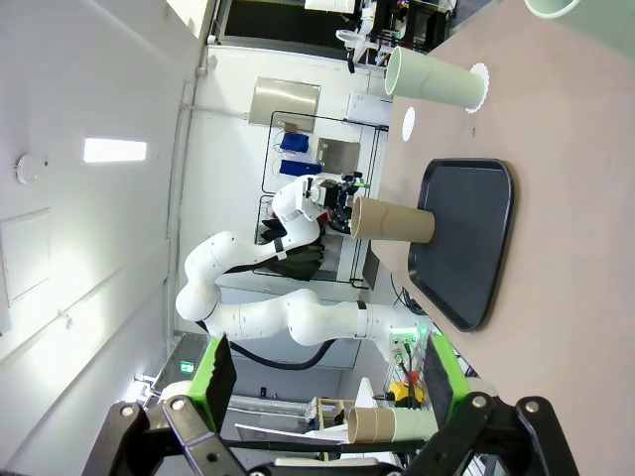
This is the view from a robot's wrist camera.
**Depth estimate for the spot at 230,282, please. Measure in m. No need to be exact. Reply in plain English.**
The spot at 230,282 is at a depth of 4.4 meters.

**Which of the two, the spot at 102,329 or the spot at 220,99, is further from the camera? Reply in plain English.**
In terms of distance to the camera, between the spot at 102,329 and the spot at 220,99 the larger belongs to the spot at 220,99.

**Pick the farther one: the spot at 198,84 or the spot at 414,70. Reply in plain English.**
Comparing the spot at 414,70 and the spot at 198,84, the more distant object is the spot at 198,84.

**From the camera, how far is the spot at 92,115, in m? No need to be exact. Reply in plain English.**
Seen from the camera, the spot at 92,115 lies at a depth of 2.3 meters.

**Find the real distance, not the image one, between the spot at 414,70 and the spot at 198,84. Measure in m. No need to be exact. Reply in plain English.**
Measured point to point, the spot at 414,70 and the spot at 198,84 are 4.4 meters apart.

